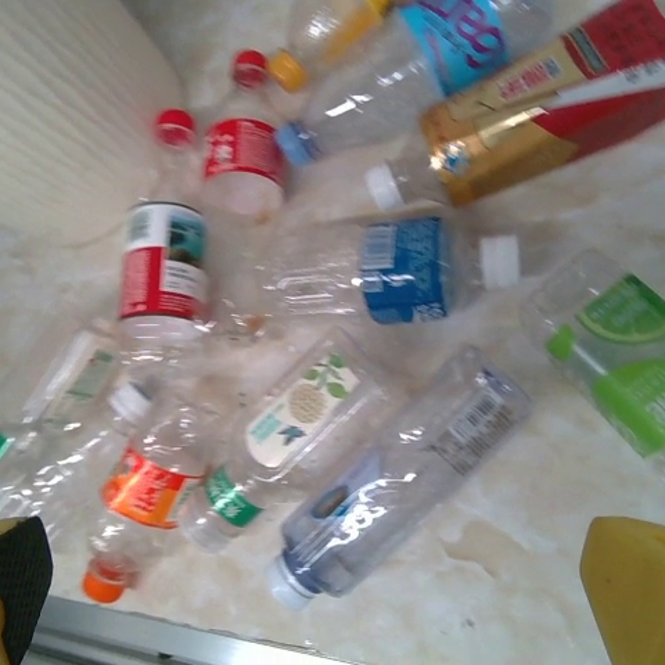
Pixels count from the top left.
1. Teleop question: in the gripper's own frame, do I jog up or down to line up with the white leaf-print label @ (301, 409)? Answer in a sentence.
For pointing at the white leaf-print label @ (301, 409), the required vertical shift in the gripper's own frame is down.
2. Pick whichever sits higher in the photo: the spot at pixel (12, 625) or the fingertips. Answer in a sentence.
The fingertips are higher in the photo.
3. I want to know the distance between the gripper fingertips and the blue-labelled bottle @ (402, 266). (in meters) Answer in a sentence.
The gap from the gripper tips to the blue-labelled bottle @ (402, 266) is around 0.236m.
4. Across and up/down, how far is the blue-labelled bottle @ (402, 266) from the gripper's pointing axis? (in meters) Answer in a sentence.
To line the gripper up with the blue-labelled bottle @ (402, 266) in its own frame, it should move 0.052m to the right and 0.026m down.
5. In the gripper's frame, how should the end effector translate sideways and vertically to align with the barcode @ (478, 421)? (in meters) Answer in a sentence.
In gripper coordinates, pointing the fingers straight at the barcode @ (478, 421) calls for a shift of 0.086m to the right and 0.089m down.
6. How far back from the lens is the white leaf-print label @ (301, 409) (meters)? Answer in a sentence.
The white leaf-print label @ (301, 409) sits 0.316m from the camera.
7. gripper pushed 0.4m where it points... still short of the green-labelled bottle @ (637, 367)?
nope
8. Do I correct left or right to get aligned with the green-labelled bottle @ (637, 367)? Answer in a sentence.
Horizontally, the green-labelled bottle @ (637, 367) is offset from the gripper to the right.
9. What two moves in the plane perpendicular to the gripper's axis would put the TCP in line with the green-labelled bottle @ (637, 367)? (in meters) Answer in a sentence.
The alignment correction needed for the green-labelled bottle @ (637, 367) in gripper coordinates is 0.153m to the right and 0.050m down.
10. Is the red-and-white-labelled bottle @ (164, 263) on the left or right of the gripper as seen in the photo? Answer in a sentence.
Relative to the end effector, the red-and-white-labelled bottle @ (164, 263) falls on the left.
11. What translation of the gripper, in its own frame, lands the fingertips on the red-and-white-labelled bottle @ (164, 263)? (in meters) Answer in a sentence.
The fingertips will meet the red-and-white-labelled bottle @ (164, 263) after a gripper-frame move of 0.106m to the left, 0.050m down and 0.309m forward.
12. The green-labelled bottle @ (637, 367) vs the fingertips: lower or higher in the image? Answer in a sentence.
In the image, the green-labelled bottle @ (637, 367) appears higher than the fingertips.
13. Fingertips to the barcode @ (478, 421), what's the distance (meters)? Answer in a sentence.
Right now, the barcode @ (478, 421) is 0.207m from the gripper tips.
